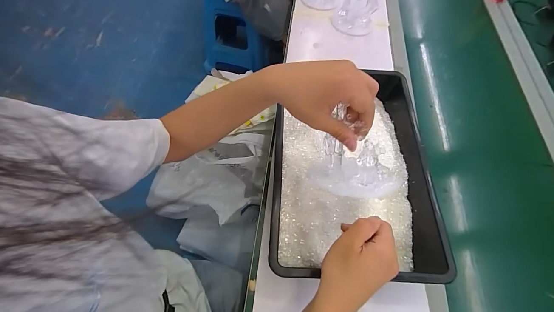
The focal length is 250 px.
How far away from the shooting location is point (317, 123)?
0.305 metres

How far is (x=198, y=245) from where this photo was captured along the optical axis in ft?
3.309

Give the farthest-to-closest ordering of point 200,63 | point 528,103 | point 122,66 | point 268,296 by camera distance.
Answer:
1. point 122,66
2. point 200,63
3. point 528,103
4. point 268,296

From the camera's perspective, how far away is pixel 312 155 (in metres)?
0.471

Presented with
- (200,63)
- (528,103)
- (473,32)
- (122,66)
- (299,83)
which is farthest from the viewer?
(122,66)

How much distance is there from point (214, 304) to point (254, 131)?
544 millimetres

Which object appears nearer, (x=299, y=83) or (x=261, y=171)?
(x=299, y=83)

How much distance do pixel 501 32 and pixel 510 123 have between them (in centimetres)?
35.5

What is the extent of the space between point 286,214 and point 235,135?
47.3 centimetres

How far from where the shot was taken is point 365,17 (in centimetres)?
76.0

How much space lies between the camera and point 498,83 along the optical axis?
75.8 cm

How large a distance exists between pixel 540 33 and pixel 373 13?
23.51 inches

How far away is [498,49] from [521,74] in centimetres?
12.5

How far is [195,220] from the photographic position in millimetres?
1058

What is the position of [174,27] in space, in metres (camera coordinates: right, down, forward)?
(-0.759, -0.951, 1.862)

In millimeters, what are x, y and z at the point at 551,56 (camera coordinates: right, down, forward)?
(817, -295, 746)

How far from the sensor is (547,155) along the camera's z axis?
0.595 metres

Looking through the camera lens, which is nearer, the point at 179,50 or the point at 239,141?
the point at 239,141

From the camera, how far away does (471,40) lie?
86.8cm

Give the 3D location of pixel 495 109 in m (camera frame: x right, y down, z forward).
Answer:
(0.638, -0.136, 0.733)

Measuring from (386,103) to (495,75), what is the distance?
1.503 feet

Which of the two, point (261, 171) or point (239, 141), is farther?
point (261, 171)

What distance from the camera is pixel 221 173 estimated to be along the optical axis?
3.058ft
